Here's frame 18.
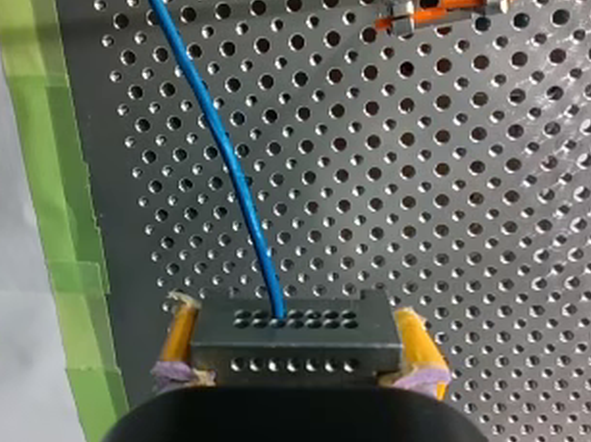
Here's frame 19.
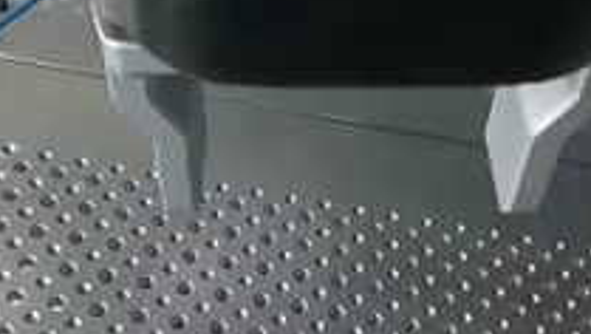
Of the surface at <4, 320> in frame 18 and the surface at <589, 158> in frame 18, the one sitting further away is the surface at <4, 320> in frame 18.
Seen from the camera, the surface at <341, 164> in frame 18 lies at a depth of 35.6 cm.
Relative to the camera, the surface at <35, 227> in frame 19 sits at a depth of 44.8 cm.
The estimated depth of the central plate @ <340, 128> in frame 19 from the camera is 53.3 cm.
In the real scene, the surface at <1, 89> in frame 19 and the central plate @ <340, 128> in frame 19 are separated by 20.4 cm, point to point.
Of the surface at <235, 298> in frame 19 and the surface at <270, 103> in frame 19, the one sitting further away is the surface at <270, 103> in frame 19.
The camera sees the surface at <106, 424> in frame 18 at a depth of 46.1 cm.
